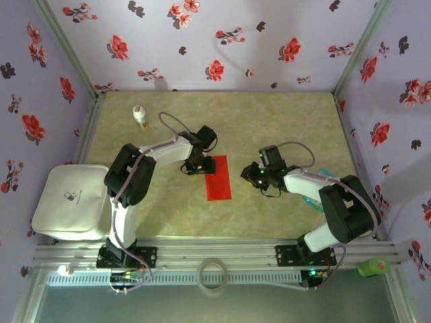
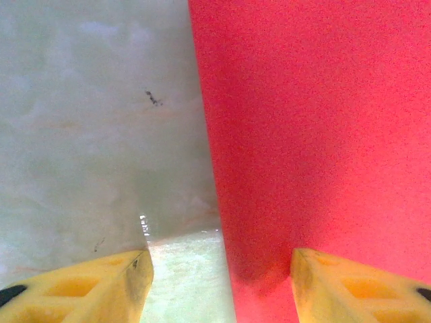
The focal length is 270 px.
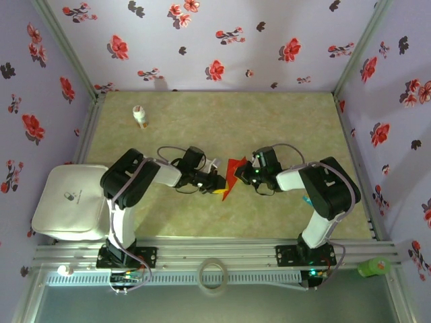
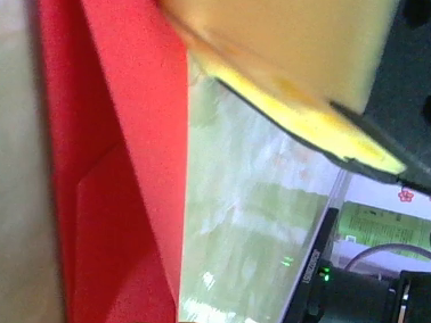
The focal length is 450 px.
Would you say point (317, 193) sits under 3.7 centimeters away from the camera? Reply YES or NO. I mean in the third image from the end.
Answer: NO.
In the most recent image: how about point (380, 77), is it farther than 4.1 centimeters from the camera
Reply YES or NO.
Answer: YES.
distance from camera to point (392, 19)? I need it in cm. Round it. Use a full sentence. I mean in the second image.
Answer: Relative to the camera, point (392, 19) sits at a depth of 7 centimeters.
